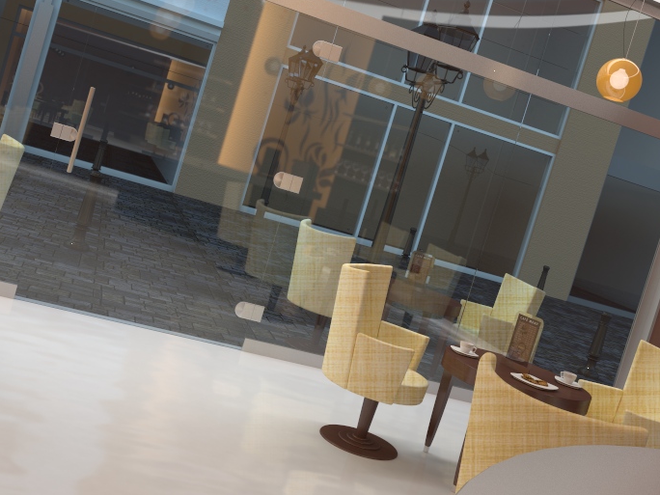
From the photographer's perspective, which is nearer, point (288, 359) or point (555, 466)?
point (555, 466)

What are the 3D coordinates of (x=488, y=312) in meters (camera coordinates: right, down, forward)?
(1.27, 0.52, 6.86)

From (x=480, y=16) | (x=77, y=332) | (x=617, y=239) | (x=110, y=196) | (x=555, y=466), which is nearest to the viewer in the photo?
(x=555, y=466)

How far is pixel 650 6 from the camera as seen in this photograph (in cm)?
675

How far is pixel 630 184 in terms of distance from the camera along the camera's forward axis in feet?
22.9

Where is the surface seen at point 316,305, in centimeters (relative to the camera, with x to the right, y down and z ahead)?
(-10, 44, 650)

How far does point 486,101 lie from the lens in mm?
6560

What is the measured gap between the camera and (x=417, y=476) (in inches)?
189

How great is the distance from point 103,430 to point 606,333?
4.55 metres

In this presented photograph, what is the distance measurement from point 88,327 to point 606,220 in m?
4.14

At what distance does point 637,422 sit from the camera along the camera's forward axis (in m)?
4.80

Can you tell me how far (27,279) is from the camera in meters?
5.96

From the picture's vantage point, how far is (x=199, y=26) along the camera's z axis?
595cm

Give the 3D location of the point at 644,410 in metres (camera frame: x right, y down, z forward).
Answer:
(1.97, 1.02, 5.39)

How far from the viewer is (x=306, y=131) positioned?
6256mm

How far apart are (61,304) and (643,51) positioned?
490 cm

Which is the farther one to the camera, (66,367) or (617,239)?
(617,239)

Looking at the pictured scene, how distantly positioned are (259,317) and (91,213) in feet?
4.69

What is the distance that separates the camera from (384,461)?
4891mm

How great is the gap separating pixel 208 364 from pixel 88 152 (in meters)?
1.67

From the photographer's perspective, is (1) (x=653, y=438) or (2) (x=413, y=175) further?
(2) (x=413, y=175)

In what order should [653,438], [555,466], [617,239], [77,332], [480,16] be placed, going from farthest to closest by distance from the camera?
[617,239] → [480,16] → [77,332] → [653,438] → [555,466]

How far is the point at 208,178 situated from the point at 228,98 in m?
0.59
